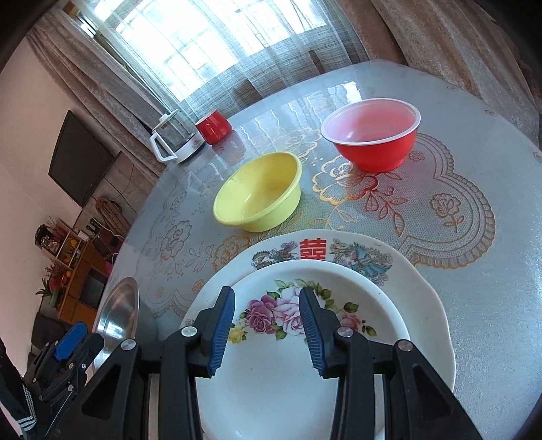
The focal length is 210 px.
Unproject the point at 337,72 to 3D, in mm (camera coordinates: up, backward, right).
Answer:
(538, -497, 234)

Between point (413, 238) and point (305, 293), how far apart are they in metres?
0.110

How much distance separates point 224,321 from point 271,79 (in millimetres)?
1048

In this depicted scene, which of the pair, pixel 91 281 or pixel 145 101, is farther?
pixel 91 281

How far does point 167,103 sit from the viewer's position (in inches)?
34.64

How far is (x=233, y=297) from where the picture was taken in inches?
4.59

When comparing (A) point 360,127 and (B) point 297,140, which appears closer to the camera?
(A) point 360,127

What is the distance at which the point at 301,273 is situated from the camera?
0.143 metres

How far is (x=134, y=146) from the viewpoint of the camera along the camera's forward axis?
1.014 m

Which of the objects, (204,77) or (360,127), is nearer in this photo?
(360,127)

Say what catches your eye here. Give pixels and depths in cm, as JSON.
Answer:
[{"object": "yellow bowl", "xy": [257, 193], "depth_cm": 27.9}, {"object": "red bowl", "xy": [373, 135], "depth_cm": 21.9}, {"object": "flowered plate", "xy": [271, 389], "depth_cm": 11.8}]

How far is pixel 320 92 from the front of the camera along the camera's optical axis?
0.433 meters

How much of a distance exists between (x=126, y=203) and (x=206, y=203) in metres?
1.653

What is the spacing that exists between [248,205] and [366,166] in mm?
157

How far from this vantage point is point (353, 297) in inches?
4.69

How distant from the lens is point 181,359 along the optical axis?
0.060m

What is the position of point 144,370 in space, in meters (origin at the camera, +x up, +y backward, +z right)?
(-0.054, -0.060, -0.049)

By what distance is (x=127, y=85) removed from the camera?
0.689 meters
